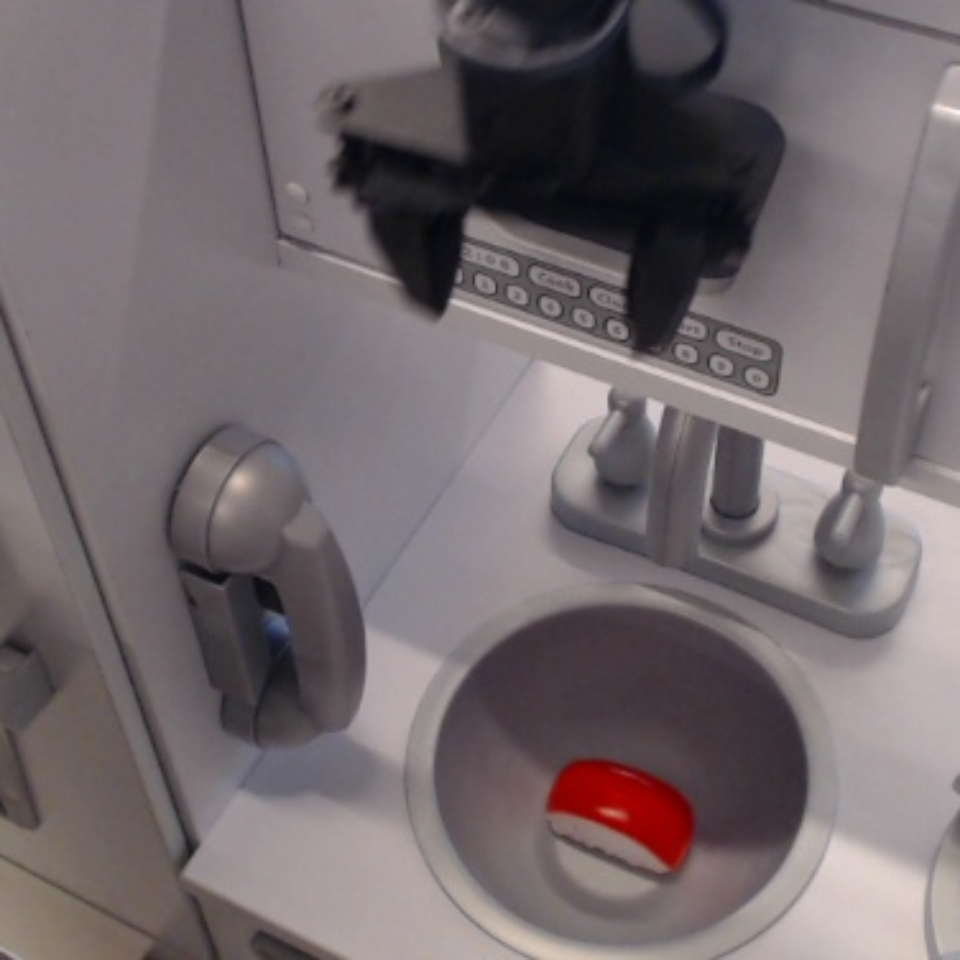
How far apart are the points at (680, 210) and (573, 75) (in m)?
0.053
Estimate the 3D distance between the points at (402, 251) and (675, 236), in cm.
6.9
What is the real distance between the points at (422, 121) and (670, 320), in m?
0.078
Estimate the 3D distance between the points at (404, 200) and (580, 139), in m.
0.052
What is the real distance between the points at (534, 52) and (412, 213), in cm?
7.1
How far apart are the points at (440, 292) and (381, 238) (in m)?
0.032
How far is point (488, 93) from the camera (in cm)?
32.5
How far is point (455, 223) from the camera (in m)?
0.405
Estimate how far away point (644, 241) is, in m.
0.355
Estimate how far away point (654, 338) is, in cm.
38.8
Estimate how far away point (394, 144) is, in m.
0.351
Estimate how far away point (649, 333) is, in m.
0.386
